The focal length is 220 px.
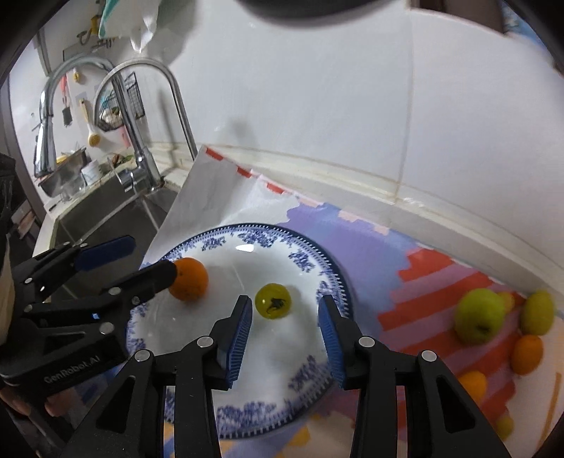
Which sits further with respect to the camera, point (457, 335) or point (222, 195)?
point (222, 195)

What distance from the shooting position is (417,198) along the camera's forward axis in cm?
19.5

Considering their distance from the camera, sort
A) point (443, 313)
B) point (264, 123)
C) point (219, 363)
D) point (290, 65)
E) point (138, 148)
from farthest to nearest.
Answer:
point (138, 148), point (264, 123), point (290, 65), point (443, 313), point (219, 363)

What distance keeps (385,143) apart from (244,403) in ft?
0.836

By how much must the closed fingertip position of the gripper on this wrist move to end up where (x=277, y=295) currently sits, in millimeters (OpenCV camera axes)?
(-7, 4, 35)

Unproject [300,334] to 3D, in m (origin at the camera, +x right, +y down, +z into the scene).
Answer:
(0.012, 0.072, 0.158)

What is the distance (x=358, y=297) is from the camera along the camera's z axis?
0.596 ft

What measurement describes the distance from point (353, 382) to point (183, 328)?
6.37 inches

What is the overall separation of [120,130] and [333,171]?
0.976 meters

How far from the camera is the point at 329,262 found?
19.7 centimetres

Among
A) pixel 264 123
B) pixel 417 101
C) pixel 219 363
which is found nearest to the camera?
pixel 219 363

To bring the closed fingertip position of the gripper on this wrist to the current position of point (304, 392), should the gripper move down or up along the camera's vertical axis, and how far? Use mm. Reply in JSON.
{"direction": "down", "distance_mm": 64}

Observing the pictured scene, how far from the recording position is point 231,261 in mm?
223

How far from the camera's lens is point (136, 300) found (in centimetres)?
9.2

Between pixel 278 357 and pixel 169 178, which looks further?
pixel 169 178

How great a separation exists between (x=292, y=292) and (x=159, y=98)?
0.525 metres

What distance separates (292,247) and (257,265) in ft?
0.129

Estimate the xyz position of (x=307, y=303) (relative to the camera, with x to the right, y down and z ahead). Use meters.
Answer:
(0.019, 0.051, 0.177)

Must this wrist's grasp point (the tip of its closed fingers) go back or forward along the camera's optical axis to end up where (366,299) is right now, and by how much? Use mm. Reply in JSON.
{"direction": "forward", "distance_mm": 50}

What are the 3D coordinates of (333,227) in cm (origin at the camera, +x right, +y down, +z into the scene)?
(5.4, -1.7, 24.2)

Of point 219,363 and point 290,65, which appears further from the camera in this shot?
point 290,65

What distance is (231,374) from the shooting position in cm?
6.9

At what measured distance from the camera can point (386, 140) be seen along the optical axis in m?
0.180

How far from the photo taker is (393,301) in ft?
0.567

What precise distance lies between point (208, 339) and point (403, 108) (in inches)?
8.73

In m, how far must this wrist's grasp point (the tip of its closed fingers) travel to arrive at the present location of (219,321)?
0.048

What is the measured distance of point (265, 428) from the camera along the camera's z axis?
4.03 inches
